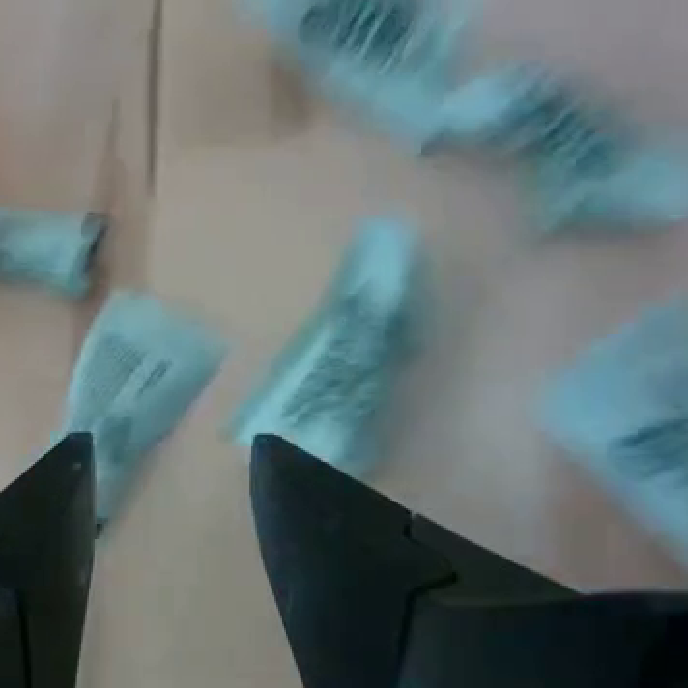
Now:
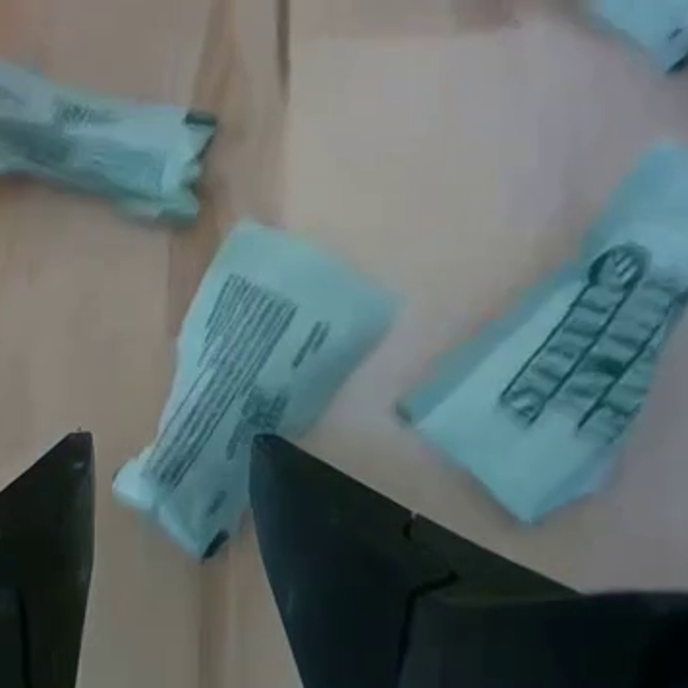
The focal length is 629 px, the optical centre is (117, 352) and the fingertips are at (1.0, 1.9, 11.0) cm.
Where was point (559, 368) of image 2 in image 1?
[319, 387]
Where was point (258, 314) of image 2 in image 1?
[120, 357]
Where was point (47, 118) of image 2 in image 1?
out of view
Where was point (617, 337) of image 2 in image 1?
[356, 359]
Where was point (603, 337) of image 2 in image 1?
[347, 360]
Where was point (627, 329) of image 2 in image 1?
[361, 353]
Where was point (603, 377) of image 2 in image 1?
[345, 392]
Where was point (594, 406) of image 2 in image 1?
[342, 415]
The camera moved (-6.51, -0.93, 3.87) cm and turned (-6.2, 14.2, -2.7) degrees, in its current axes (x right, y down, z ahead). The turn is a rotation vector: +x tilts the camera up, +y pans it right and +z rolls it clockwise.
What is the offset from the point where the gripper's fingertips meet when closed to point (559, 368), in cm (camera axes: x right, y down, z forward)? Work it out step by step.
Same point in image 1: (319, 387)
Lens distortion: small
Corrected for the turn = (319, 387) rotated by (6.2, -14.2, 2.7) degrees = (156, 324)
Parallax in x = 156 - 559 = -403 px
Pixels from centre = 156 - 117 = 39 px
Depth = (focal length * move right - pixels from centre * move ahead) / parallax = (629 * (-6.51) - 39 * 3.87) / (-403) = (-4094.79 - 150.93) / (-403) = -4245.72 / (-403) = 10.5 cm
Right of the camera = (x - centre x) * depth / focal length = (559 - 117) * 10.5 / 629 = 7.4 cm
Down from the camera = (y - centre y) * depth / focal length = (368 - 352) * 10.5 / 629 = 0.3 cm
Offset = (right, down, depth) - fingertips = (7.4, 0.3, 10.5) - (1.0, 1.9, 11.0) = (6.4, -1.6, -0.5) cm
Between the fingers? no
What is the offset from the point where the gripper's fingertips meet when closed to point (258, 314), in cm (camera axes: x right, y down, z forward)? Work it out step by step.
Same point in image 1: (120, 357)
Lens distortion: small
Corrected for the turn = (120, 357) rotated by (6.2, -14.2, 2.7) degrees = (-38, 284)
Parallax in x = -38 - 258 = -296 px
Pixels from centre = -38 - 117 = -155 px
Depth = (focal length * move right - pixels from centre * move ahead) / parallax = (629 * (-6.51) - (-155) * 3.87) / (-296) = (-4094.79 - (-599.85)) / (-296) = -3494.94 / (-296) = 11.8 cm
Right of the camera = (x - centre x) * depth / focal length = (258 - 117) * 11.8 / 629 = 2.6 cm
Down from the camera = (y - centre y) * depth / focal length = (314 - 352) * 11.8 / 629 = -0.7 cm
Offset = (right, down, depth) - fingertips = (2.6, -0.7, 11.8) - (1.0, 1.9, 11.0) = (1.6, -2.6, 0.8) cm
Between the fingers? no
